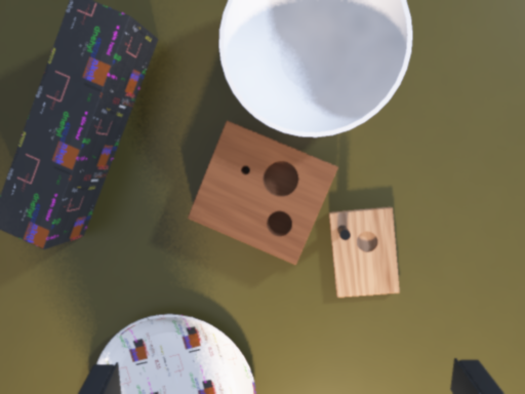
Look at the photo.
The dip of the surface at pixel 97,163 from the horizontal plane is 90°.
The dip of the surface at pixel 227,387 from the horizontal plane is 0°.
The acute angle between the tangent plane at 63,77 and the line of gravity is 90°.
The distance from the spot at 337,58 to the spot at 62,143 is 9 inches.
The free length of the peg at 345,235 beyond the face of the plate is 1 inch.
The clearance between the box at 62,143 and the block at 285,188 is 3 inches.
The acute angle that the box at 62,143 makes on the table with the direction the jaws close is 67°.
